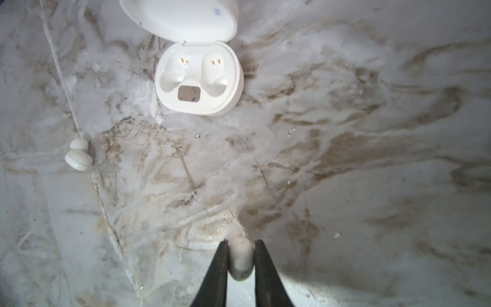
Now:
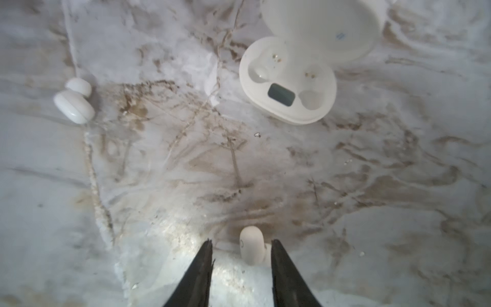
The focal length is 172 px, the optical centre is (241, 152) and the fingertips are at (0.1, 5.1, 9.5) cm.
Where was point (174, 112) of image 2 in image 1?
[136, 140]
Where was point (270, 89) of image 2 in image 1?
[179, 93]
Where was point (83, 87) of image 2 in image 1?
[81, 143]
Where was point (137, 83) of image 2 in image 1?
[110, 127]
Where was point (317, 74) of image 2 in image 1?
[220, 57]
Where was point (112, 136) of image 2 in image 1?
[105, 172]
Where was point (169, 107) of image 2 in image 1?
[132, 137]
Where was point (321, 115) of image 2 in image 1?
[229, 98]
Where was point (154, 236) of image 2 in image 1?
[144, 244]
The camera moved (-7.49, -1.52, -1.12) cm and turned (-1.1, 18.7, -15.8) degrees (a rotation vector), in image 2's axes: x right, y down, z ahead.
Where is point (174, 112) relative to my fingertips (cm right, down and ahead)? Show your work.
Same point in image 1: (136, 140)
Lens distortion: small
Without the rotation = (136, 140) rotated by (1.1, -18.7, 15.8) degrees = (47, 86)
Parallax in x = 47 - 174 = -127 px
Pixels from centre = 47 - 241 = -194 px
Depth = (focal length × move right - pixels from centre × move ahead) / parallax = (172 × (-7.49) - (-194) × (-1.12)) / (-127) = (-1288.28 - 217.28) / (-127) = -1505.56 / (-127) = 11.9 cm
Right of the camera ≈ -4.7 cm
Down from the camera ≈ -2.6 cm
From the fingertips = (right, down, depth) - fingertips = (-4.7, -2.6, 11.9) - (0.1, 5.1, 9.5) = (-4.8, -7.7, 2.4) cm
Would closing now pinch that exact spot? no
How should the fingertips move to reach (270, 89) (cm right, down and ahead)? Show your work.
Same point in image 1: (179, 93)
Lens distortion: small
Without the rotation = (179, 93) rotated by (1.1, -18.7, 15.8) degrees = (129, 52)
Parallax in x = 129 - 270 = -141 px
Pixels from centre = 129 - 241 = -112 px
Depth = (focal length × move right - pixels from centre × move ahead) / parallax = (172 × (-7.49) - (-112) × (-1.12)) / (-141) = (-1288.28 - 125.44) / (-141) = -1413.72 / (-141) = 10.0 cm
Right of the camera ≈ 1.7 cm
Down from the camera ≈ -3.5 cm
From the fingertips = (right, down, depth) - fingertips = (1.7, -3.5, 10.0) - (0.1, 5.1, 9.5) = (1.6, -8.6, 0.5) cm
Would closing now pinch that exact spot? no
